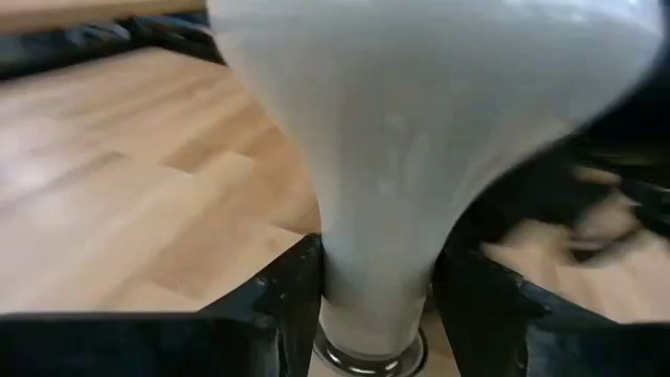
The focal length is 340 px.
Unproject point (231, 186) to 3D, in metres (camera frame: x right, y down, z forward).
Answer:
(-0.093, -0.004, 0.297)

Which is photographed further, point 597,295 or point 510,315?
point 597,295

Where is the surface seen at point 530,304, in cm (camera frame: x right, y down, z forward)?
(3.5, 2.1, 6.2)

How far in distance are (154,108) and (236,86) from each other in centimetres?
12.0

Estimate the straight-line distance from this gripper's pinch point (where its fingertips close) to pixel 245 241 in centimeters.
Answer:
16.1

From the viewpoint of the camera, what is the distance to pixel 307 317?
8.1 centimetres

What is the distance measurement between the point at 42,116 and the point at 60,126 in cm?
2.9

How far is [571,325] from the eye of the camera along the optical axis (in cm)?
5.4

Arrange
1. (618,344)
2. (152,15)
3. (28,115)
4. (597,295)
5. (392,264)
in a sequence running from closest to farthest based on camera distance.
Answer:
1. (618,344)
2. (392,264)
3. (597,295)
4. (28,115)
5. (152,15)

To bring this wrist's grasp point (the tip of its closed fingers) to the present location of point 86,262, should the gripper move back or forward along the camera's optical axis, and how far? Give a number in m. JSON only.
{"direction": "forward", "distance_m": 0.104}

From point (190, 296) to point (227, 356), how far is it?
0.618 ft

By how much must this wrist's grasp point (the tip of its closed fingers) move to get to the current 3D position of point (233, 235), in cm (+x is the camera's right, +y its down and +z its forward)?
(-8.8, 1.3, 14.3)

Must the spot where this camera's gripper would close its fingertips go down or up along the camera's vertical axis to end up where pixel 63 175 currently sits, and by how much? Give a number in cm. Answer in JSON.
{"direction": "up", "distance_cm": 3.2}

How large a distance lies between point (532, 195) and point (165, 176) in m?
0.279

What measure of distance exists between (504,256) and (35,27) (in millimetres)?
637

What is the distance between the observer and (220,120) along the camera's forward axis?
38.8 cm

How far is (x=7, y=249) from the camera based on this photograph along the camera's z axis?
8.30 inches

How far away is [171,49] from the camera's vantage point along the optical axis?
21.78 inches

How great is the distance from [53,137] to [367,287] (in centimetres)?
36.2

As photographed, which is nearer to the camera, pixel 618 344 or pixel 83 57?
pixel 618 344

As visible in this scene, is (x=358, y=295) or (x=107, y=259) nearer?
(x=358, y=295)

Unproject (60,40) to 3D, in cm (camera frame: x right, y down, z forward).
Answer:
(-38.7, -21.1, 46.7)

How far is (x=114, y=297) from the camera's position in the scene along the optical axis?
0.197m

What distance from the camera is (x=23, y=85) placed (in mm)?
386

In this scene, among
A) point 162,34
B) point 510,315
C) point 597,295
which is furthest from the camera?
point 162,34

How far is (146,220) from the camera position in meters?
0.250

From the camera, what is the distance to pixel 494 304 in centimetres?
6.5
